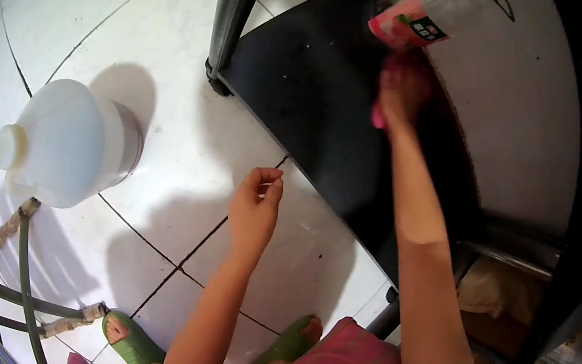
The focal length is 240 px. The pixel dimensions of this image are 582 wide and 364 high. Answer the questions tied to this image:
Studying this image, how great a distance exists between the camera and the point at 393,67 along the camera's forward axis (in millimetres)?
383

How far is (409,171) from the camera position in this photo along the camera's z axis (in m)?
0.335

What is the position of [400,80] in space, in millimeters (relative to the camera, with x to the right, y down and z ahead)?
(208, -195, 380)

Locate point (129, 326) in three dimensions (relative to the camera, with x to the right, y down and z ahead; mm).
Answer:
(-363, 322, 358)

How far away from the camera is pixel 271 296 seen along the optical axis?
1.759ft

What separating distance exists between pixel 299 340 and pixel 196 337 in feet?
1.230

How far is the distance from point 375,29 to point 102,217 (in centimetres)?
61.8

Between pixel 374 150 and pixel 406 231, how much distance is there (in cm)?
16.4

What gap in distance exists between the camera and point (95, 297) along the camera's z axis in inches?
13.33

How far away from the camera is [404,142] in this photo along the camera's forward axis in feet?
1.140

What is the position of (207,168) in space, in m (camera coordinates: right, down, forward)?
(-0.153, -0.026, 0.412)

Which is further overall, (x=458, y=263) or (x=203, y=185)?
(x=458, y=263)

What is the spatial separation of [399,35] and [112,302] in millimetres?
795

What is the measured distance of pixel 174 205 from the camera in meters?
0.398

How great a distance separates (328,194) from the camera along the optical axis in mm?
404

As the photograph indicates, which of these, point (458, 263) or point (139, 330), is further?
point (458, 263)

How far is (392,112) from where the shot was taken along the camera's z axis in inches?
14.48

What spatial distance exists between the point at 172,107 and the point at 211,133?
9.0 centimetres

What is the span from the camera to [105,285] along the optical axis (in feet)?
1.146

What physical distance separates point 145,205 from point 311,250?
1.235 feet
